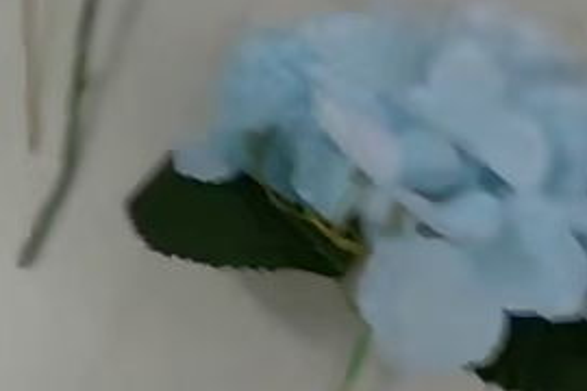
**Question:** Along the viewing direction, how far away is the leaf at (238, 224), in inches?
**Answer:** 11.7

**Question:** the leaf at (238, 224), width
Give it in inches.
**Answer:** 1.3

